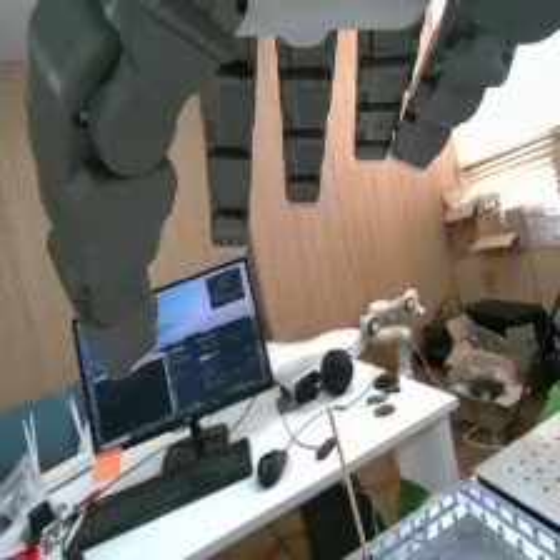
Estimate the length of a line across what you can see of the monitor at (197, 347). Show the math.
Actual size ≈ 52.6 cm
Edge pixels: (87, 389), (258, 325)
Apparent size = √((258 − 87)² + (389 − 325)²) = 183 px
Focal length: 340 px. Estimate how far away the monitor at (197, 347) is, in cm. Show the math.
Distance from the camera = focal length × actual size ÷ apparent size = 340 × 52.6 ÷ 183 = 97.7 cm
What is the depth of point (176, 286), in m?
1.075
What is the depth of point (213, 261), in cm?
278.8
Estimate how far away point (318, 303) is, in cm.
288.4
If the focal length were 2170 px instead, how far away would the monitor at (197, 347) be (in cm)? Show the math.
Distance from the camera = focal length × actual size ÷ apparent size = 2170 × 52.6 ÷ 183 = 623.7 cm
